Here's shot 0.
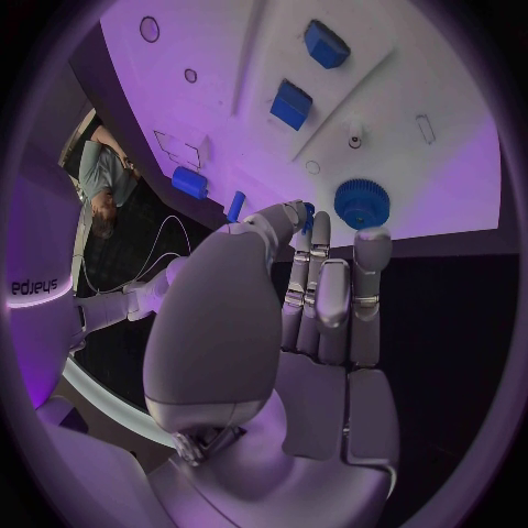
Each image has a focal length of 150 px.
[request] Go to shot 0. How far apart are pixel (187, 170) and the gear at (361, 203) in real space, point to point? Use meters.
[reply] 0.255 m.
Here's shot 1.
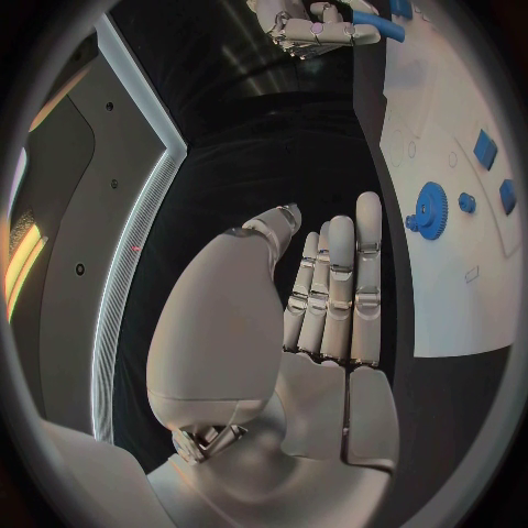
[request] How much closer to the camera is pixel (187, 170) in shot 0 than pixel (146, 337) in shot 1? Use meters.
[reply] 0.581 m.
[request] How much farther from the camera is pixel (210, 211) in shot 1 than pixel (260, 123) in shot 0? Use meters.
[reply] 0.811 m.
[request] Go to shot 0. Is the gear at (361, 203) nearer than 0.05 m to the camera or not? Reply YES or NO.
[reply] NO.
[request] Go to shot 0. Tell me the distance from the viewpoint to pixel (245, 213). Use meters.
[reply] 0.273 m.
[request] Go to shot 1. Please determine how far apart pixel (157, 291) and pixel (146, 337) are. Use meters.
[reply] 0.284 m.
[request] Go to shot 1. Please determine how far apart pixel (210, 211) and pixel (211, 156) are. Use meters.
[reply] 0.573 m.
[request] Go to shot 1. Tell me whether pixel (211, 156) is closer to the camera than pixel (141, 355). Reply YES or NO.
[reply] NO.
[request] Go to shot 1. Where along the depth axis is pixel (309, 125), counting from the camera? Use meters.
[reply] 0.878 m.
